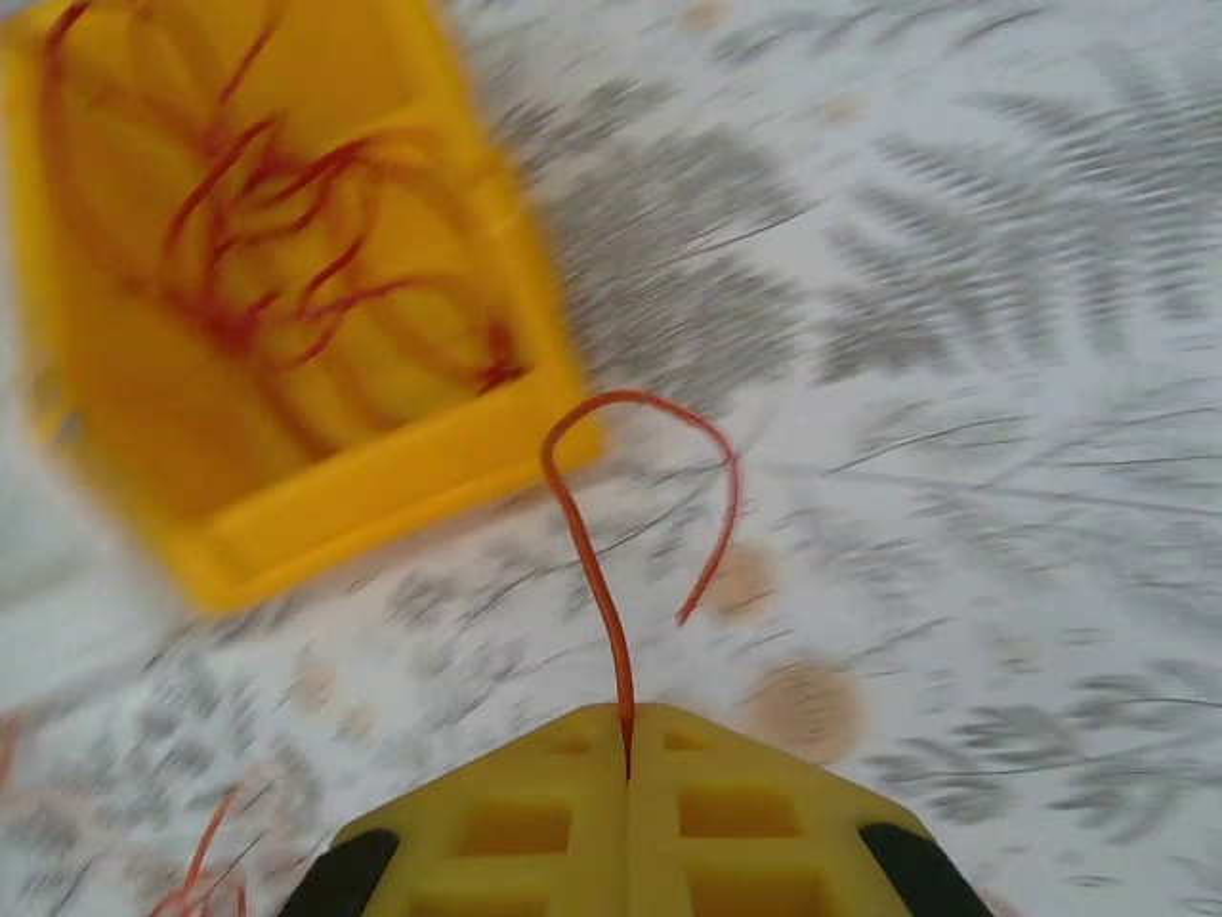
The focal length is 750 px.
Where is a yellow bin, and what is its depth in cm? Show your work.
Location: (289, 495)
Endpoints: (27, 354), (505, 155)
Span in the image = sqrt((505 - 27)**2 + (354 - 155)**2) = 518 px
Physical span ~ 12.4 cm
Distance from the camera = focal length * physical span / span in the image = 750 * 12.4 / 518 = 18.0 cm
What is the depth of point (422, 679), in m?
0.216
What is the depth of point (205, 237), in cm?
25.1
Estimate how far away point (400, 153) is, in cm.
26.9
